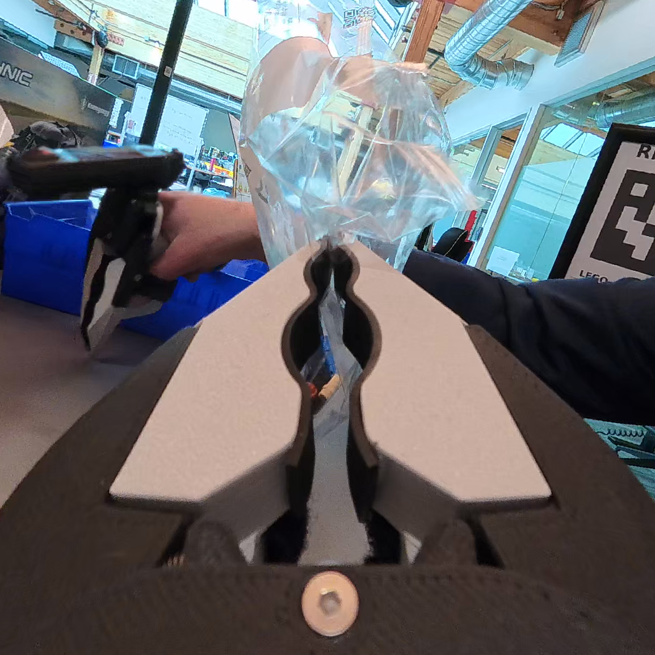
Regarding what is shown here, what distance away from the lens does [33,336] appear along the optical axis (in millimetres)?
450

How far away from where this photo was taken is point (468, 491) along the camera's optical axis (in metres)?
0.066

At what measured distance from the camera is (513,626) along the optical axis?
0.050 metres

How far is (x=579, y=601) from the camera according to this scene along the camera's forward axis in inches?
2.19

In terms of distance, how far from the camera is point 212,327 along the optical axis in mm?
95

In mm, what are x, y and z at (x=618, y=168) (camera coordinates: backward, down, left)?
(-715, -266, -475)

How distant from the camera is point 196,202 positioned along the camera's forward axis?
409 millimetres

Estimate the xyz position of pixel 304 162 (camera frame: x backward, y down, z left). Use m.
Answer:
(-0.131, -0.050, 0.007)

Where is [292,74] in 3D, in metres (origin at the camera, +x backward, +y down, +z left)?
(-0.132, -0.078, 0.011)

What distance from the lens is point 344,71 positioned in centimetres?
12.8

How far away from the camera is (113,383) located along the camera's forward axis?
0.417m

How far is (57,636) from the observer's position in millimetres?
51
